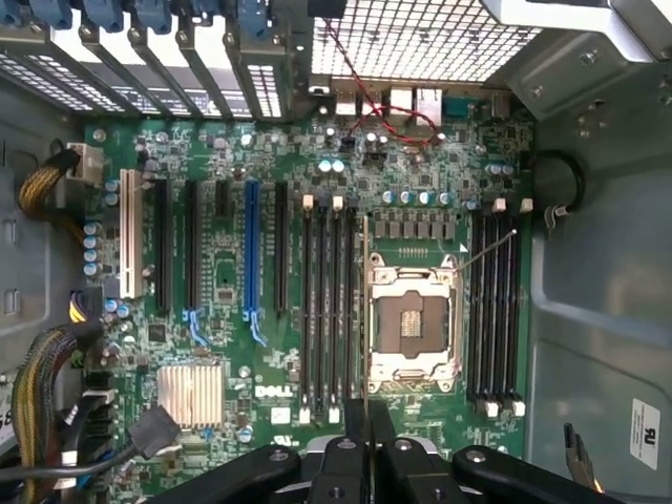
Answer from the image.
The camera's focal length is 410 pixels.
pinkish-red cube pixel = Not in this picture.
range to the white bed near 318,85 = Not found.
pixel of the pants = Not in the image.
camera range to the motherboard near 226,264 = 0.30 m.
